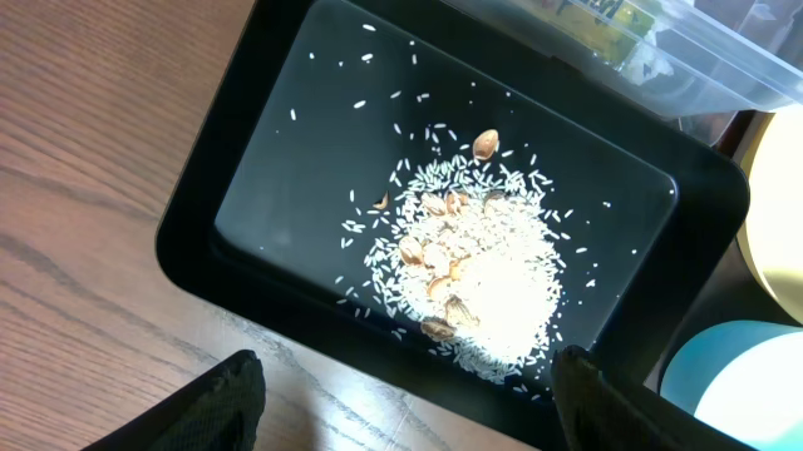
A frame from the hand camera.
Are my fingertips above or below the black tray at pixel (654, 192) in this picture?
below
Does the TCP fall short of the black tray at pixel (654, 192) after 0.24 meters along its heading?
nope
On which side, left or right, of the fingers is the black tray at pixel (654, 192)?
right
